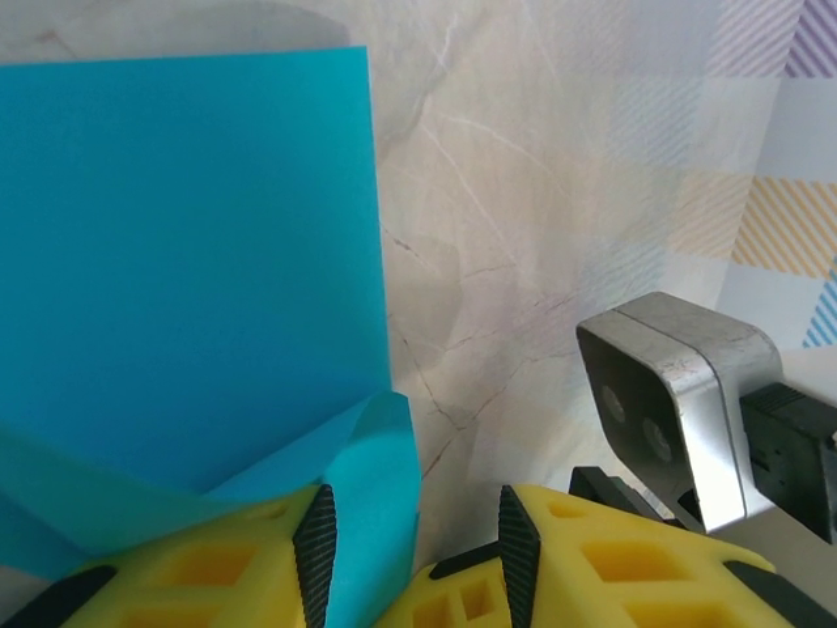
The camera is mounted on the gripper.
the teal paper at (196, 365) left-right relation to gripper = left
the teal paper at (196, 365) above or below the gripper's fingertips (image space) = above
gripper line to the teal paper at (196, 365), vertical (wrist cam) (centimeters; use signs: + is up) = 4
